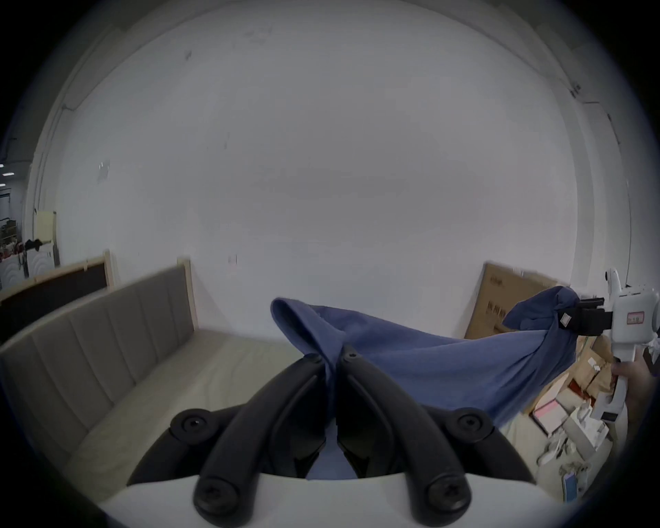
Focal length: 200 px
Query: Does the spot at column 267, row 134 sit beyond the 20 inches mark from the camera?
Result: Yes.
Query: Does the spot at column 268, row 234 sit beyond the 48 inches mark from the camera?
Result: No.
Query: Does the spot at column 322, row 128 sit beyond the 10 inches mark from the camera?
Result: Yes.
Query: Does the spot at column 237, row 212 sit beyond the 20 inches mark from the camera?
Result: Yes.
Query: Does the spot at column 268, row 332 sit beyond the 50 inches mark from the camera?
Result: No.
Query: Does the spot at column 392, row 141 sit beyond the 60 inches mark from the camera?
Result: No.
